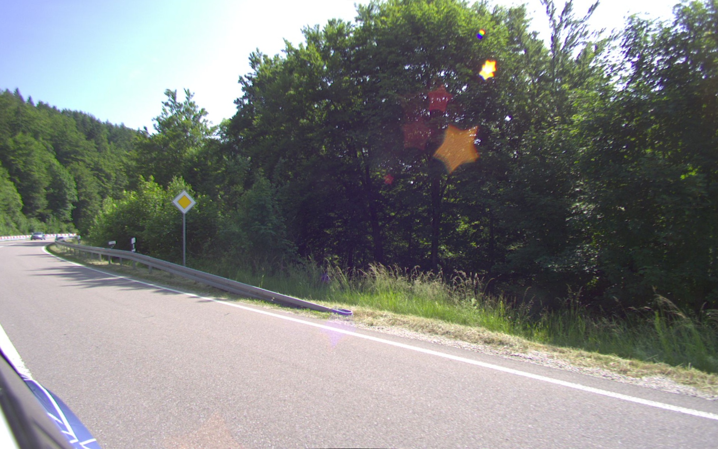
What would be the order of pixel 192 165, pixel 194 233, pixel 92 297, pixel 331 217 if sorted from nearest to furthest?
1. pixel 92 297
2. pixel 194 233
3. pixel 331 217
4. pixel 192 165

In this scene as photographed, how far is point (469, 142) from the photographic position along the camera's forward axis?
1642cm

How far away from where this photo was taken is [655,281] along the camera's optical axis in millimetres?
8974

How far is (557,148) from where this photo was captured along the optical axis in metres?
12.8

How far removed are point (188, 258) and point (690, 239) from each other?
18.7m

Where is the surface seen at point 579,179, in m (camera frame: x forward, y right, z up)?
(13.15, 7.97, 1.48)

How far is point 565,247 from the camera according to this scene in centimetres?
1301

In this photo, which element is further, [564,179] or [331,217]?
[331,217]

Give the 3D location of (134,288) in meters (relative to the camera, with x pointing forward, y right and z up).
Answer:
(10.22, -6.00, -1.74)

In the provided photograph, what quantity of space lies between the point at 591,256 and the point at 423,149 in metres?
7.80

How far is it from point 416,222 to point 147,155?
163ft

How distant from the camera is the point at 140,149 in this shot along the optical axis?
50729 millimetres

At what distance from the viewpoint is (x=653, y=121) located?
8.97 metres

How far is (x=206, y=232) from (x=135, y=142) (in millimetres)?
54026

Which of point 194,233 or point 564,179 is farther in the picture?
point 194,233

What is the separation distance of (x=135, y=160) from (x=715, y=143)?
221ft

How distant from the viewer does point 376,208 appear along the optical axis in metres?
23.5

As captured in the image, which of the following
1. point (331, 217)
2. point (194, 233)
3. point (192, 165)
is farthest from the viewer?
point (192, 165)

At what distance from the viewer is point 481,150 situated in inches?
624

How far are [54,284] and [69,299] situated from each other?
3.54 meters

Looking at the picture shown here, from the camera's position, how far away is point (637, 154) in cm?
986

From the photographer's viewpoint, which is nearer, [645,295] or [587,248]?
[645,295]

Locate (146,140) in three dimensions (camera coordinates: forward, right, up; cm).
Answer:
(5513, -3056, 1185)
